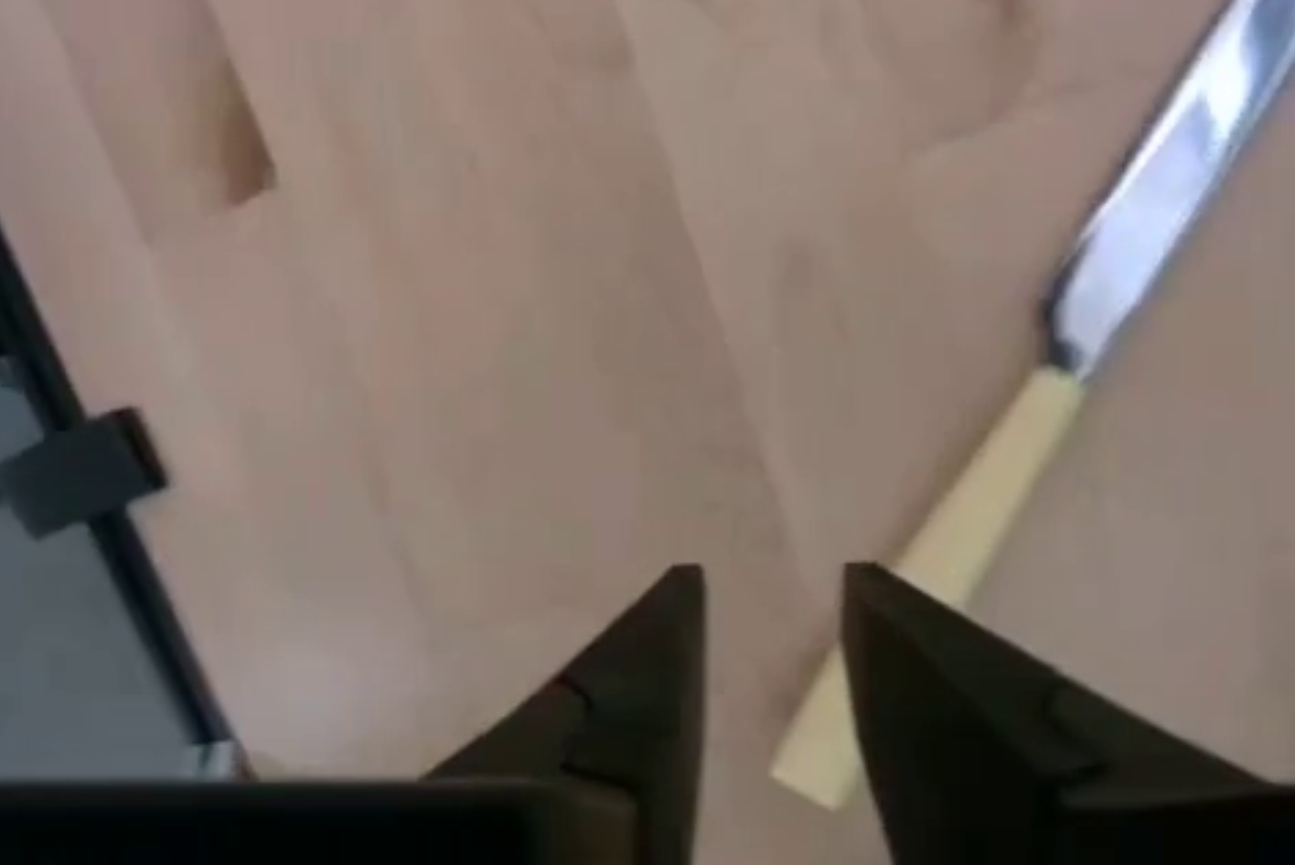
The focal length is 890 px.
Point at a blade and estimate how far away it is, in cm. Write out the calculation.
Pixel: (1268, 26)
Edges: (1159, 122), (1228, 166)
Apparent span = √((1228 - 1159)² + (166 - 122)²) = 82 px
Physical span ≈ 1.5 cm
Depth = focal length · physical span / apparent span = 890 · 1.5 / 82 = 16.3 cm
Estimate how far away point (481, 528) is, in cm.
23.1
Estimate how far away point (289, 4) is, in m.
0.207
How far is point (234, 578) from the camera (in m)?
0.259
